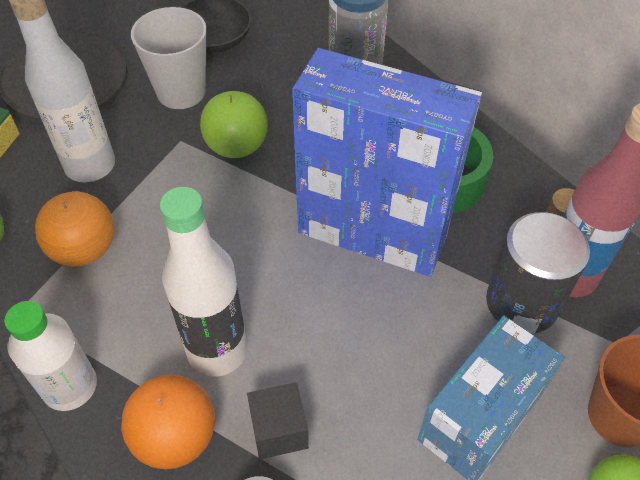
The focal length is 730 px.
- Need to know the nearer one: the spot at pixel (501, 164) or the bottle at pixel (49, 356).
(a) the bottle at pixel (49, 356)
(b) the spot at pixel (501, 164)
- a
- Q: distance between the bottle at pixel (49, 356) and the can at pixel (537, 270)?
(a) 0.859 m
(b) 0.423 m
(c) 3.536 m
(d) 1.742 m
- b
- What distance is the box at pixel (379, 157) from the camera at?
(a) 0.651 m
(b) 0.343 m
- a
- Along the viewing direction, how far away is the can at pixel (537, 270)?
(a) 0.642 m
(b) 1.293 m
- a
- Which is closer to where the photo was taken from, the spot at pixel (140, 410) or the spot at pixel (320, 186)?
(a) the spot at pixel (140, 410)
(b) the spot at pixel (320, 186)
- a
